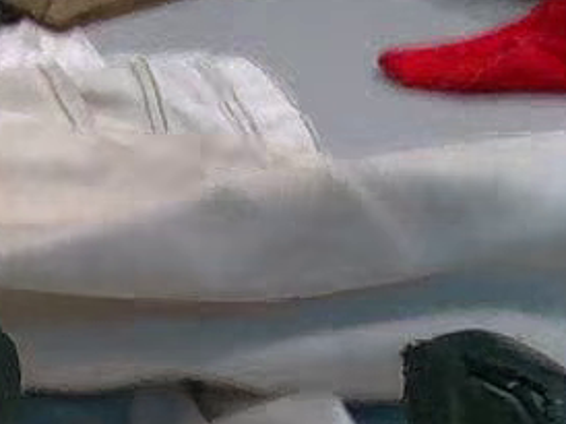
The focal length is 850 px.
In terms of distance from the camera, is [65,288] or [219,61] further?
[219,61]

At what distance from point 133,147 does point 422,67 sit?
0.255 m

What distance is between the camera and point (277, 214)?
0.168 m

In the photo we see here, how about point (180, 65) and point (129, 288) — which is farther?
point (180, 65)

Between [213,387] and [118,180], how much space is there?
0.081 meters

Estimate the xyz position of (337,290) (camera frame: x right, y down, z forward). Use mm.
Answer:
(11, 17, 181)

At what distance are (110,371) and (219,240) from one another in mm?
46

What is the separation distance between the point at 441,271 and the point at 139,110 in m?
0.241

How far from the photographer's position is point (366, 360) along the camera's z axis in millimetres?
195

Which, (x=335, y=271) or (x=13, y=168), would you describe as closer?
(x=335, y=271)

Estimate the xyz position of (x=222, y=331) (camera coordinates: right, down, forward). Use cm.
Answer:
(-1.3, 2.6, 18.1)

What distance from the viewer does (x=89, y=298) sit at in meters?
0.170

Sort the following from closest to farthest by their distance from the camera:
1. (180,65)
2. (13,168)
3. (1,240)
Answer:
1. (1,240)
2. (13,168)
3. (180,65)

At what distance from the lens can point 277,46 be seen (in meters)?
0.580

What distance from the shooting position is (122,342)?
0.178 m

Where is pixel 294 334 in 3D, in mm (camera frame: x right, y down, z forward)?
(2, 27, 187)

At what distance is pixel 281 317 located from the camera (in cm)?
18.3

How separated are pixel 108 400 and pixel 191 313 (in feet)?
0.210

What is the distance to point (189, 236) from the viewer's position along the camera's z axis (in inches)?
6.36

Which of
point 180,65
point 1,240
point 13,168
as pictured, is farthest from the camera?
point 180,65

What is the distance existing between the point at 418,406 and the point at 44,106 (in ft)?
1.030

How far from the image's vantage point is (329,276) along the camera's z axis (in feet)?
0.576

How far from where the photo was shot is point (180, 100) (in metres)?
0.407
